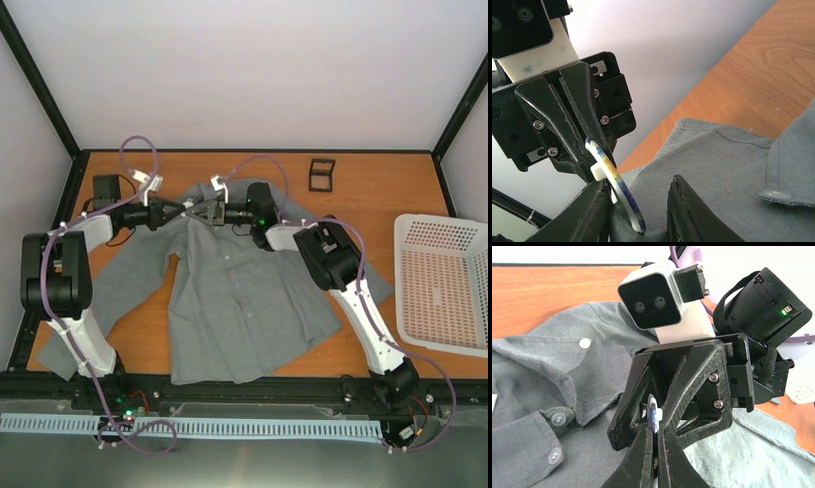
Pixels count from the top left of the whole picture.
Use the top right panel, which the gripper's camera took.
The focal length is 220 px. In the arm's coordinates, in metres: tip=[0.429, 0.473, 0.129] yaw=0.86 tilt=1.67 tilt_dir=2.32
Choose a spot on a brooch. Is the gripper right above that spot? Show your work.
Brooch: pixel (619, 189)
Spot straight below the gripper: (641, 182)
Error right in the picture ~ 0.007 m, ignoring height (the point only appears left of the landing spot because of the viewpoint)
Error up in the picture ~ -0.023 m
Picture right, in the arm's axes = (cos(yaw), sin(yaw)) = (cos(0.86), sin(0.86)) = (0.652, 0.758)
Picture up, in the arm's axes = (-sin(yaw), cos(yaw)) = (-0.758, 0.652)
Move = error right * picture right + error up * picture up = 0.007 * (0.652, 0.758) + (-0.023) * (-0.758, 0.652) = (0.022, -0.010) m
Goal = tip + move = (0.429, 0.473) + (0.022, -0.010) = (0.451, 0.463) m
Length of the move = sqrt(0.022**2 + (-0.010)**2) = 0.024 m
Lined up (within 0.02 m)? 0.024 >= 0.02, so no
